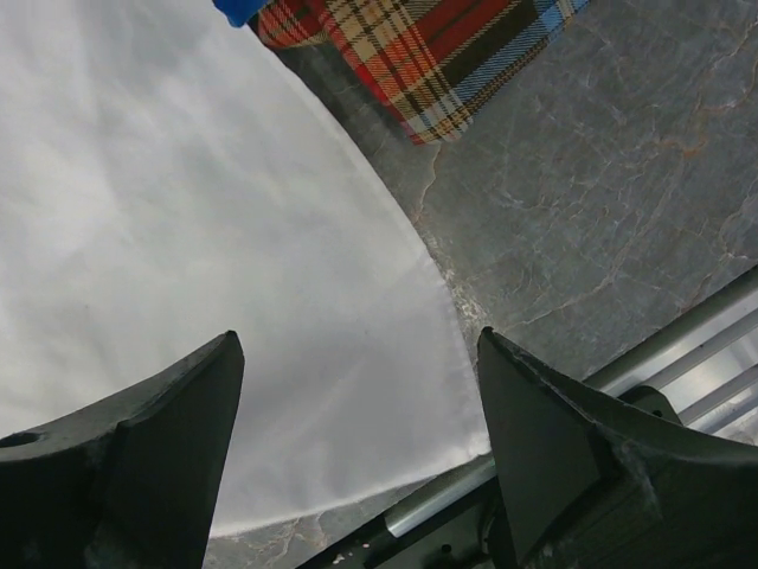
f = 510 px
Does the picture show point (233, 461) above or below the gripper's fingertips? Below
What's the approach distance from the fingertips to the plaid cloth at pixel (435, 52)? 11.2 centimetres
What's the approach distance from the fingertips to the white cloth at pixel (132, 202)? 11.2 centimetres
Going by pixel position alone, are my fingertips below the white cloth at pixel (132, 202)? Yes
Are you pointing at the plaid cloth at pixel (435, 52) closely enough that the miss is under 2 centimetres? No
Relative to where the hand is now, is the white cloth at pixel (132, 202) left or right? Left
